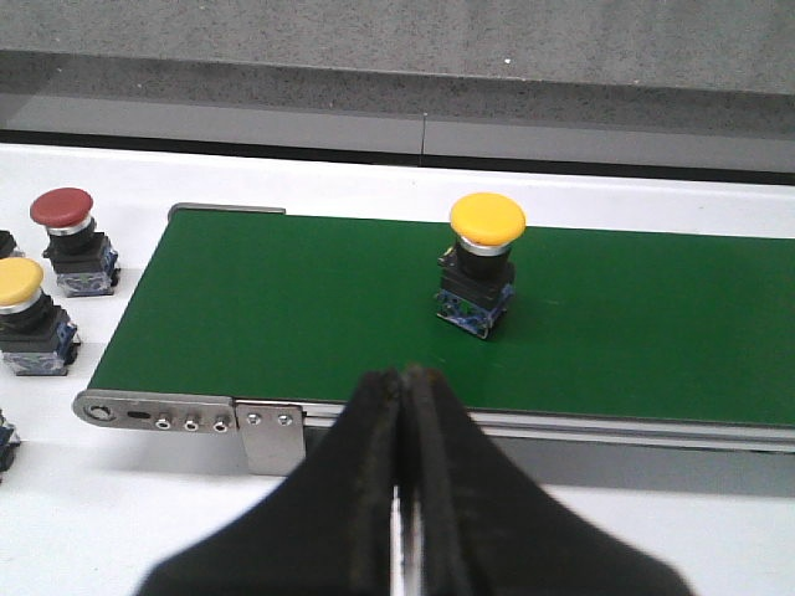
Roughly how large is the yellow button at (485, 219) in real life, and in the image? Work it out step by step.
Real size ≈ 3.8 cm
Endpoints: (451, 219), (524, 219)
Size in the image = 524 − 451 = 73 px
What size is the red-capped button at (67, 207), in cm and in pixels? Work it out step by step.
Real size ≈ 3.7 cm
Endpoints: (31, 207), (91, 207)
Size in the image = 91 − 31 = 60 px
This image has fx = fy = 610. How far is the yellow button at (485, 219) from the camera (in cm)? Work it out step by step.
Distance = focal length × real size / size in the image = 610 × 3.8 / 73 = 31.8 cm
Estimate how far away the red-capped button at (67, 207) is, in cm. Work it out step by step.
Distance = focal length × real size / size in the image = 610 × 3.7 / 60 = 37.6 cm
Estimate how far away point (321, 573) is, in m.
0.059
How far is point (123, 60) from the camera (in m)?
0.505
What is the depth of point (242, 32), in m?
0.530
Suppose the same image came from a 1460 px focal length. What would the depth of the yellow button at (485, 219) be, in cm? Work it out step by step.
Distance = focal length × real size / size in the image = 1460 × 3.8 / 73 = 76.0 cm
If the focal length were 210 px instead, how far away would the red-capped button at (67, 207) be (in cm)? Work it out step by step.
Distance = focal length × real size / size in the image = 210 × 3.7 / 60 = 12.9 cm
